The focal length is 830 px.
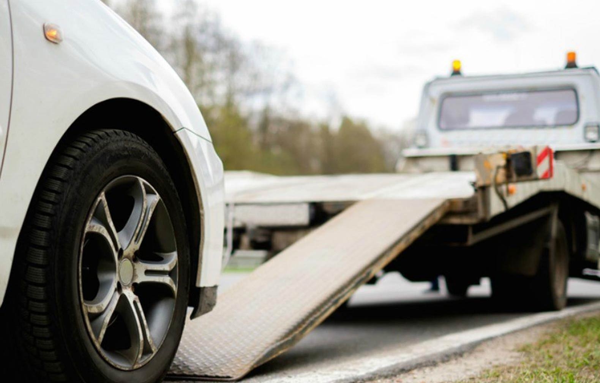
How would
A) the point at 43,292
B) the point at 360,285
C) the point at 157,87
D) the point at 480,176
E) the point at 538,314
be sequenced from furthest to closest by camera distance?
the point at 538,314, the point at 480,176, the point at 360,285, the point at 157,87, the point at 43,292

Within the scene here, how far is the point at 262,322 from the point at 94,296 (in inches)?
55.7

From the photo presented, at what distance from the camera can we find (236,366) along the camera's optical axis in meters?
3.61

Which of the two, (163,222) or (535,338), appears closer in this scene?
(163,222)

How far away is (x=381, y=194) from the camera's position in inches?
250

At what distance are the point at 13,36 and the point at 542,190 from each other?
197 inches

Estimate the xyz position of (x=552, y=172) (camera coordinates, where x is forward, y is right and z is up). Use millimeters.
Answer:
(6395, 1945, 145)

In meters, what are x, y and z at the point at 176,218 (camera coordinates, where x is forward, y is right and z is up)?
(3.08, -0.46, -0.10)

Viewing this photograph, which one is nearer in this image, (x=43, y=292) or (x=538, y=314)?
(x=43, y=292)

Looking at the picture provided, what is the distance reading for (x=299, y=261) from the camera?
498cm

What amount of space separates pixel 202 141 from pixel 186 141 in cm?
17

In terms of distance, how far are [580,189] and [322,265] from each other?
3550mm

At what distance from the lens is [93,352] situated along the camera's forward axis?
2564mm

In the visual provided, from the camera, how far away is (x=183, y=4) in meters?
29.0

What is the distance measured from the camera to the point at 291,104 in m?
39.3

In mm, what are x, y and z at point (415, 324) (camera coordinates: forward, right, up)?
(6508, 904, -1041)

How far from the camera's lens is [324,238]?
5363mm

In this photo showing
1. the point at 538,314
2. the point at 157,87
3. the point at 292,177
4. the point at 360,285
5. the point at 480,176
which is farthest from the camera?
the point at 292,177

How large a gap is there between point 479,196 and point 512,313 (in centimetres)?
190

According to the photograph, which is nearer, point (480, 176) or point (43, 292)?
point (43, 292)

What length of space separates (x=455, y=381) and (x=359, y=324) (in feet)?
9.99

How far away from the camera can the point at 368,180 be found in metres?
7.52

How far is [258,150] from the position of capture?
1309 inches
